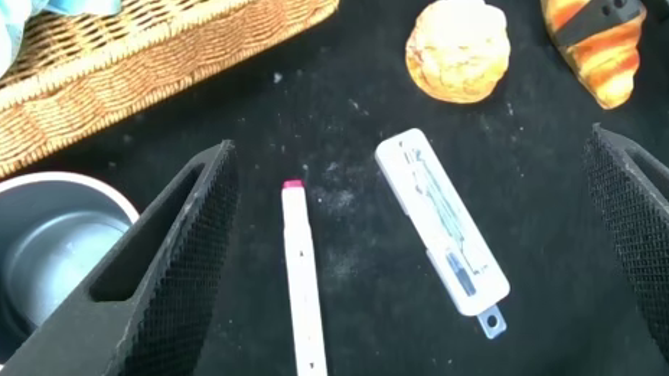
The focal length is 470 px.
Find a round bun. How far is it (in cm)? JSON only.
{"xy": [457, 49], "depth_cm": 31.3}
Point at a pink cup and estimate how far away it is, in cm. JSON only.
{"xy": [22, 261], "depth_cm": 24.5}
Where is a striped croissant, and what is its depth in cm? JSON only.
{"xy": [613, 55], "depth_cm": 36.8}
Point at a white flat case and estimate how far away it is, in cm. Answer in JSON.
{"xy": [443, 218], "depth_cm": 30.5}
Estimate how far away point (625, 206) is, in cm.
10.0
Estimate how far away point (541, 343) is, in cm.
30.6
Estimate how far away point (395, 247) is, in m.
0.30
